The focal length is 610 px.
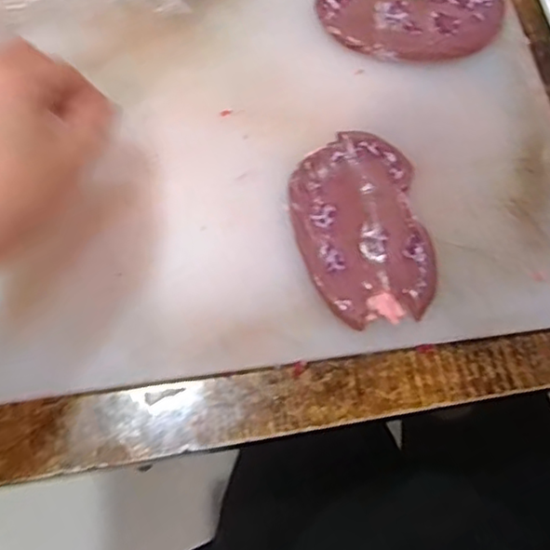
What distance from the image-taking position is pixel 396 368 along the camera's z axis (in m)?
0.350

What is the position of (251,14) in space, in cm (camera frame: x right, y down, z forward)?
(-1.7, -18.1, 40.3)

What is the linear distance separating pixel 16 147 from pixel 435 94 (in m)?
0.254

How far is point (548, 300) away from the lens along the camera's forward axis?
13.59 inches

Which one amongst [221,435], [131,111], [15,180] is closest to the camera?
[15,180]

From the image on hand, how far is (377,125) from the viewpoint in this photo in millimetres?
375

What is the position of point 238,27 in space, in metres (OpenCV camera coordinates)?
(-0.025, -0.170, 0.399)

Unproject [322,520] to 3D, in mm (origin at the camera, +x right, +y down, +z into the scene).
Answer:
(41, 197, 554)

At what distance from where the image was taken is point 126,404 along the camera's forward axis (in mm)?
347

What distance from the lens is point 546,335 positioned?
350 mm

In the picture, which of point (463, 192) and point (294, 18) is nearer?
point (463, 192)

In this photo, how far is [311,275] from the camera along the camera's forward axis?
34.6cm

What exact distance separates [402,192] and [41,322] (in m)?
0.216

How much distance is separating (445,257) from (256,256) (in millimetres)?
108

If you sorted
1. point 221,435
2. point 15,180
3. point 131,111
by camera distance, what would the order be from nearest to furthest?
point 15,180 → point 221,435 → point 131,111

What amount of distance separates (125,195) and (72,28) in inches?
5.20

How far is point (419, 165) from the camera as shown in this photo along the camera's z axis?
0.367 meters

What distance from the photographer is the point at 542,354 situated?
34.8 cm

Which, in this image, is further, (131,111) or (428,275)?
(131,111)

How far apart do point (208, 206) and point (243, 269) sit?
0.045 metres

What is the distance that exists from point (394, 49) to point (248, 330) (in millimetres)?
207

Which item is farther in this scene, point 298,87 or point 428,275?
point 298,87

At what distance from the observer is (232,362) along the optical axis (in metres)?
0.345
